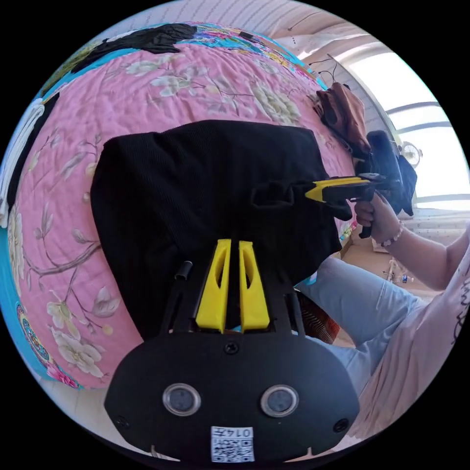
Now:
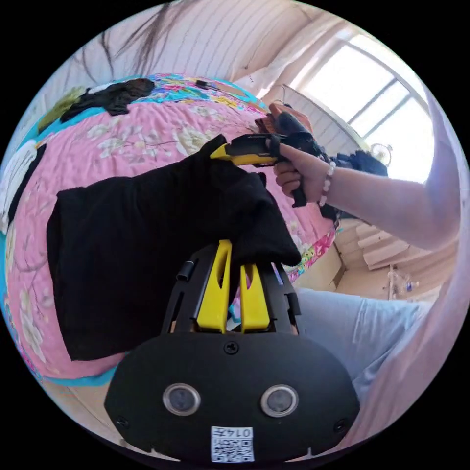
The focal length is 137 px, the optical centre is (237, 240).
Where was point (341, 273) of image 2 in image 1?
[348, 246]
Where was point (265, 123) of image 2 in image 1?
[329, 99]
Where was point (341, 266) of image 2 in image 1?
[347, 237]
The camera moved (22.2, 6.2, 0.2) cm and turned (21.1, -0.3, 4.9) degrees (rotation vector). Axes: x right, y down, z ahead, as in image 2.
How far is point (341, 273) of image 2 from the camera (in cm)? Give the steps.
In image 1: (348, 246)
Lens distortion: too large to triangulate
Depth by eye ≈ 156.9 cm
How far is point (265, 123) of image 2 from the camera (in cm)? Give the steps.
In image 1: (329, 99)
Lens distortion: too large to triangulate
Depth by eye ≈ 51.4 cm
